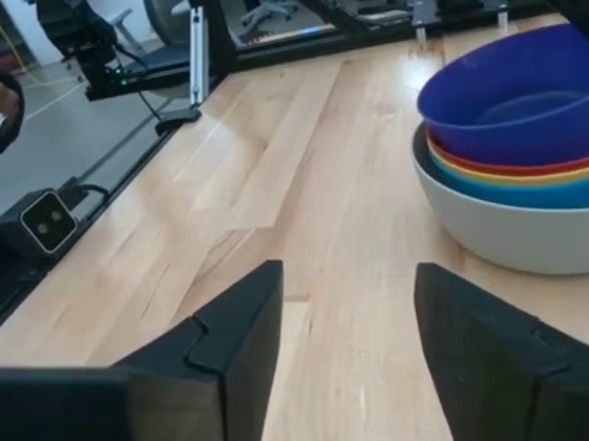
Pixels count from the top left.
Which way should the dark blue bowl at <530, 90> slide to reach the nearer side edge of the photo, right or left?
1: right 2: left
1
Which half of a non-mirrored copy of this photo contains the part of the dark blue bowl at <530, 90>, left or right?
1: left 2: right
2
